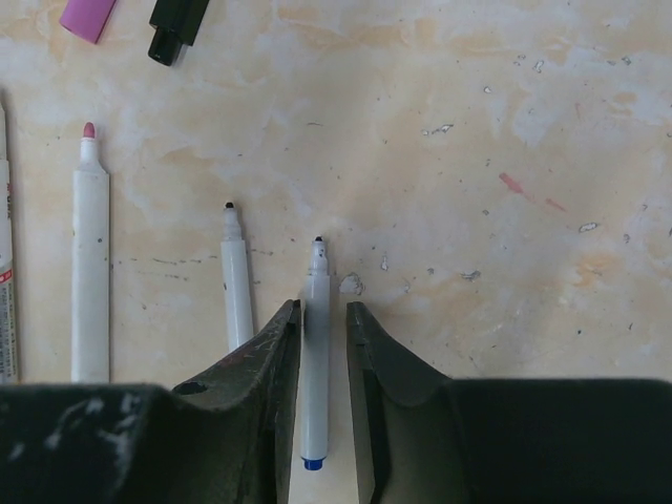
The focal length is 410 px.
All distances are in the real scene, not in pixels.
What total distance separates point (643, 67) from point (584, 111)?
0.076 feet

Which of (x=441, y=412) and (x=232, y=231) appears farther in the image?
(x=232, y=231)

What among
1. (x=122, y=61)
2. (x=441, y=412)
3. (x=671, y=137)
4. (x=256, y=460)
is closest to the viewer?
(x=441, y=412)

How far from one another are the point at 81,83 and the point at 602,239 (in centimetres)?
20.7

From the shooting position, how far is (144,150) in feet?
0.53

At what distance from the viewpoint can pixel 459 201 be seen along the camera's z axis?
0.483 ft

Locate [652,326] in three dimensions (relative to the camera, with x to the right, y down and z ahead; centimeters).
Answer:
(10.9, 2.4, 13.9)

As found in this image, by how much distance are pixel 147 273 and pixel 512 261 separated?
13.9cm

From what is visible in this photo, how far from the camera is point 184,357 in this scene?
0.532ft

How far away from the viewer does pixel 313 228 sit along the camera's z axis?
0.15m

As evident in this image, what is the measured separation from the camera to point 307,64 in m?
0.15

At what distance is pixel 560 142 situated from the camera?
0.14 metres

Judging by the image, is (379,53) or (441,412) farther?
(379,53)

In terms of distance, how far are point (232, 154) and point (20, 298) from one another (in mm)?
110

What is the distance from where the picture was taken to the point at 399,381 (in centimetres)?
7.7

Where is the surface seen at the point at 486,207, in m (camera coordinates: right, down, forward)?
(0.054, -0.017, 0.146)

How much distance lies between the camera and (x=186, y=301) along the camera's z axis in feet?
0.53
